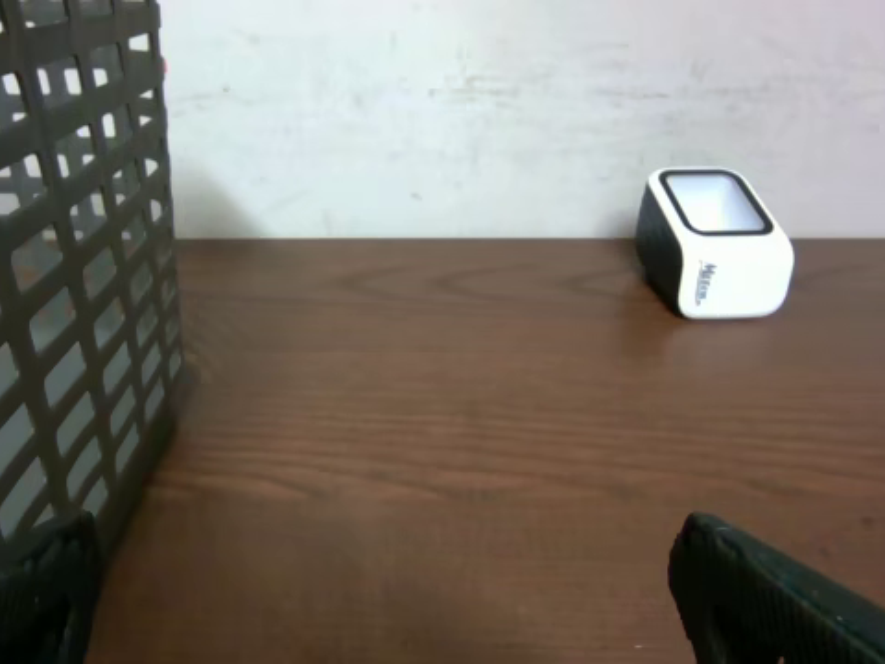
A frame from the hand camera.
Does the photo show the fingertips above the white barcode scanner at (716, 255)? No
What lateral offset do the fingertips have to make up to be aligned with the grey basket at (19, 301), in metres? Left 0.114m
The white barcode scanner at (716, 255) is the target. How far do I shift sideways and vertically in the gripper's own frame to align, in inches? Right 9.8in, down 2.8in
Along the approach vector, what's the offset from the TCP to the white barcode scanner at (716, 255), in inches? 13.9in
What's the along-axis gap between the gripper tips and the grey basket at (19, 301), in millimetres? 102mm
